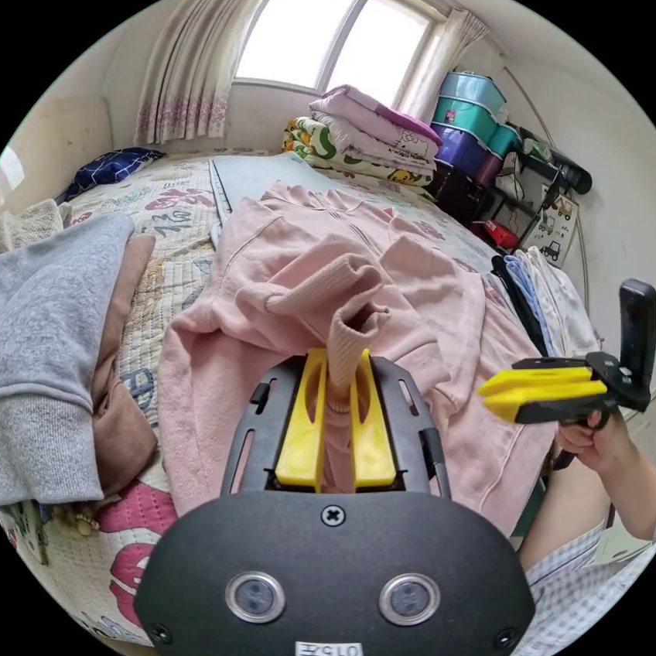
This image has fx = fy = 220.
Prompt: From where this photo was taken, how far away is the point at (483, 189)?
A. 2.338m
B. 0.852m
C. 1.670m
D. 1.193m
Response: C

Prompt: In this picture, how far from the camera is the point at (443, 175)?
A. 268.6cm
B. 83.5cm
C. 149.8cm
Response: C

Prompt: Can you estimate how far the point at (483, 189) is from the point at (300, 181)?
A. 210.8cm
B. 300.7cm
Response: A

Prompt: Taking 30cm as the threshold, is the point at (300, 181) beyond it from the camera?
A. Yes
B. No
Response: A

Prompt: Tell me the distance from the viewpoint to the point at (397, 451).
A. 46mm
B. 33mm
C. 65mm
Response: C

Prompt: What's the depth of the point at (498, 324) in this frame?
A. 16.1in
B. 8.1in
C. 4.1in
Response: A

